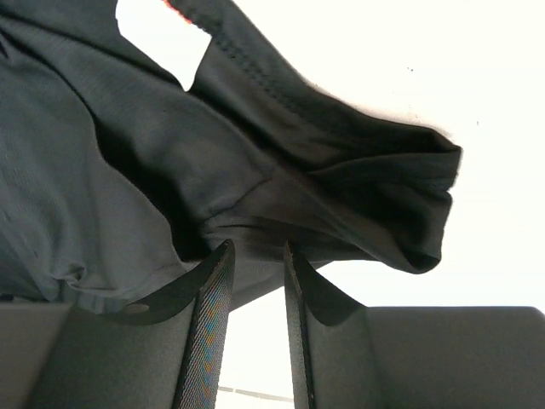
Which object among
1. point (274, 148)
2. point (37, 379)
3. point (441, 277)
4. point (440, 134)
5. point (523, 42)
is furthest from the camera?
point (441, 277)

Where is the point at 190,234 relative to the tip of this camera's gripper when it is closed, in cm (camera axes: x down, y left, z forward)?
(-0.4, 3.7, 2.4)

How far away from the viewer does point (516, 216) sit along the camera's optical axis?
0.124 meters

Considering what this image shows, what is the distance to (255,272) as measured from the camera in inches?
6.96

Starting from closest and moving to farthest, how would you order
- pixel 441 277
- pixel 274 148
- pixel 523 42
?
1. pixel 523 42
2. pixel 274 148
3. pixel 441 277

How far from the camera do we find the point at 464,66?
3.66 inches

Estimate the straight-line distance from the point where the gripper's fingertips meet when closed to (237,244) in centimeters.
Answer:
1.7

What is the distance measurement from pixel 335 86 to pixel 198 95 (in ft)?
0.167

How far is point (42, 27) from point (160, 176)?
2.77 inches

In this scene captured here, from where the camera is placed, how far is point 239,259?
16.9 centimetres

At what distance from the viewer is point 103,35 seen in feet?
0.389

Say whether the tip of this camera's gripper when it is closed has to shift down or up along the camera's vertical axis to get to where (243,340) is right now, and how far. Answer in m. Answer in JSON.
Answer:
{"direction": "down", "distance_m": 0.101}

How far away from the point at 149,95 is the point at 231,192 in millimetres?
51

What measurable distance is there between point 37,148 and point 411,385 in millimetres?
195

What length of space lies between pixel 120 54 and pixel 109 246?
0.119 meters

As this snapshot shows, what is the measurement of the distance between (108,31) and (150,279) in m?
0.141

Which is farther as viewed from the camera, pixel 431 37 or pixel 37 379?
pixel 431 37

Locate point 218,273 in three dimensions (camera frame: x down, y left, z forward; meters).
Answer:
(0.020, 0.017, 0.104)

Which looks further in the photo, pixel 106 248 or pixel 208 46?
pixel 106 248

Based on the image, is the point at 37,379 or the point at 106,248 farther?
the point at 106,248

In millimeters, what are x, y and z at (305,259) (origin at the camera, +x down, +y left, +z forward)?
(18, -12, 119)

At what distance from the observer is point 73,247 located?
0.681 ft

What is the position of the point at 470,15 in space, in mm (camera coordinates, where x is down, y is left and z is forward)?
(-50, -51, 84)

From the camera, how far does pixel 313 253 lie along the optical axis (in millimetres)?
156

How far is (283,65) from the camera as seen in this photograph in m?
0.107

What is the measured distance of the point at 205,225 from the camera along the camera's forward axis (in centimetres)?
16.6

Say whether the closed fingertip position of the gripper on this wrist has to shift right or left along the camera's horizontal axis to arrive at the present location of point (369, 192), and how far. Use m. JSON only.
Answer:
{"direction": "right", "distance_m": 0.043}
